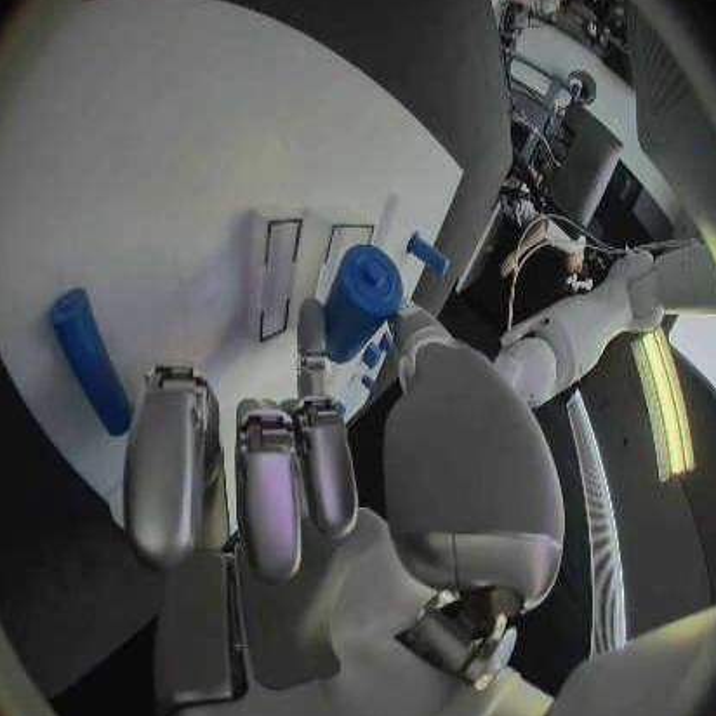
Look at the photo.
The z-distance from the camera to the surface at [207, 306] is 10cm.
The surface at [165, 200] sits 6cm from the camera.
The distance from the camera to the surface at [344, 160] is 11cm.
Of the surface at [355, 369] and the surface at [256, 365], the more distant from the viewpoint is the surface at [355, 369].
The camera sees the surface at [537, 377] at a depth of 29cm.
